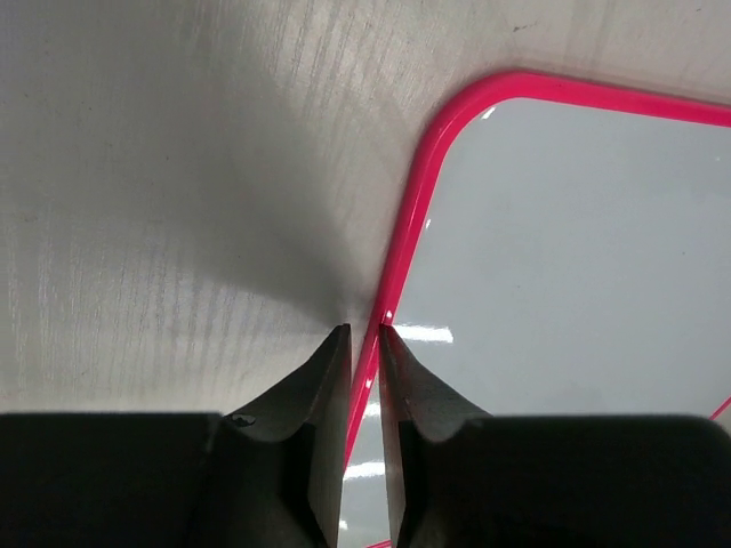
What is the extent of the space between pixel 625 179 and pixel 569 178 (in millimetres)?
25

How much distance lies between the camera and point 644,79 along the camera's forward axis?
0.128 m

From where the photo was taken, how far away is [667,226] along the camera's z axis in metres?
0.176

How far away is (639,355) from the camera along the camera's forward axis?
9.51 inches

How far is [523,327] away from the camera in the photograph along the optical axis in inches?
7.29

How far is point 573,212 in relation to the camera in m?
0.153

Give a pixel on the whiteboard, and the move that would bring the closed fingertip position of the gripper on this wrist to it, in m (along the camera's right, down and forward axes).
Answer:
(571,263), offset (0.079, -0.024, 0.020)

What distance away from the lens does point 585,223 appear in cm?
15.8

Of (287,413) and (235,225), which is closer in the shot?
(287,413)

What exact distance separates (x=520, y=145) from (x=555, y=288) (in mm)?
71

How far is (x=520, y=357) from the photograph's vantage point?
7.83 inches

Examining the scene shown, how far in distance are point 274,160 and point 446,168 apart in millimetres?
47

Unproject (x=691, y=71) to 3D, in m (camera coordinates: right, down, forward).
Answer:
(0.097, -0.063, 0.132)

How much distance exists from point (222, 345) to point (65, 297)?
0.043 m

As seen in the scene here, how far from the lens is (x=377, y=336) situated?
0.154m

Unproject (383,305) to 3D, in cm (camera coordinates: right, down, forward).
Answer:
(0.5, 0.8, 14.8)

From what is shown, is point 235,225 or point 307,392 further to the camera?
point 235,225

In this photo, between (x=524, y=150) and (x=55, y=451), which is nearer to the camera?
(x=55, y=451)
